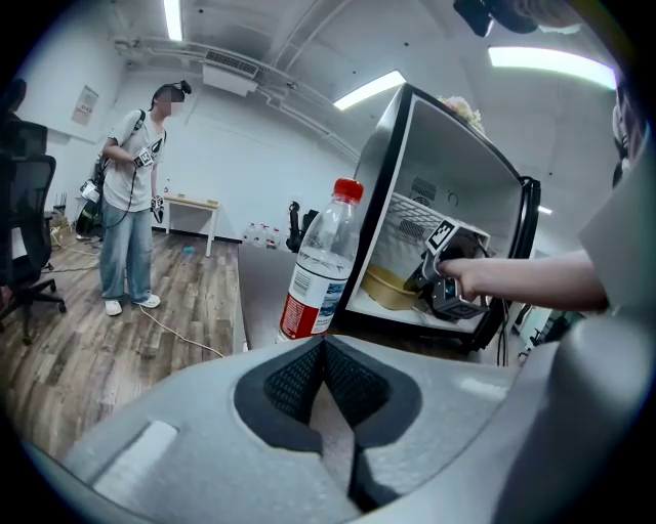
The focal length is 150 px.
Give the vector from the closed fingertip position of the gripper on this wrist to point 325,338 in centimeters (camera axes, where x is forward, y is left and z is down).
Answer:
(-1.0, 0.7, 0.1)

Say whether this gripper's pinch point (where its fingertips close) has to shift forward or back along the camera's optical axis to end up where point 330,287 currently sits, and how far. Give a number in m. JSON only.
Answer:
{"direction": "forward", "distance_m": 0.048}

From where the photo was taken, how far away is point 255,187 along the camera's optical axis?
2695 mm

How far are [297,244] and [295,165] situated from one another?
1.633 m

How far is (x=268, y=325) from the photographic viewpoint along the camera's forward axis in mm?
233

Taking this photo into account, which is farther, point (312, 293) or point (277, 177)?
point (277, 177)

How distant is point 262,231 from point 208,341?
247.9 cm

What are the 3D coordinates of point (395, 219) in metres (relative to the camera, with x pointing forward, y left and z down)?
(0.442, -0.216, -0.124)

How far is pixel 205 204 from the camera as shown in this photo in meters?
2.006

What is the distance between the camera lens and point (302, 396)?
0.078 metres

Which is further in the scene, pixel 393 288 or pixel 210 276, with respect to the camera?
pixel 210 276

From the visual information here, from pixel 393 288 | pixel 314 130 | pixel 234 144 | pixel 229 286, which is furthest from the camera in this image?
pixel 314 130

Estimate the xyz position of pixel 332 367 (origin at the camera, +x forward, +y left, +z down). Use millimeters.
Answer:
(90, -5, 71)

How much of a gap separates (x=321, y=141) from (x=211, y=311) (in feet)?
11.686

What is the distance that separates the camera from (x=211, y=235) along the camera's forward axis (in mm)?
2100

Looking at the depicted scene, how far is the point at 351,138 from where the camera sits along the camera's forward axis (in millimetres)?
2922

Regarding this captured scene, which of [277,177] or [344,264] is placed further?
[277,177]

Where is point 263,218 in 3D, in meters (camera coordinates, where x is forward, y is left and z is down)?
(2.949, 1.215, -0.835)

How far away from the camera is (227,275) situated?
177.1 centimetres

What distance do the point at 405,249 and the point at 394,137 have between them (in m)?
0.343

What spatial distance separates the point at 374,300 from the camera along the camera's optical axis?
1.034 ft

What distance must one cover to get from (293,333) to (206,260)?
7.865 ft

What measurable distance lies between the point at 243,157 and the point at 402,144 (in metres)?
3.274

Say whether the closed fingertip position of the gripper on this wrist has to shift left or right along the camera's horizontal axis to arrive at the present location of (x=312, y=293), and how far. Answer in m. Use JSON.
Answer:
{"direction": "left", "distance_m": 0.021}

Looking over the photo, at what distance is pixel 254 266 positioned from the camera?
0.431 meters

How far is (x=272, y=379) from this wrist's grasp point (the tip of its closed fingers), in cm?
6.0

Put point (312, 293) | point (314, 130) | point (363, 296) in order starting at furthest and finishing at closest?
point (314, 130) → point (363, 296) → point (312, 293)
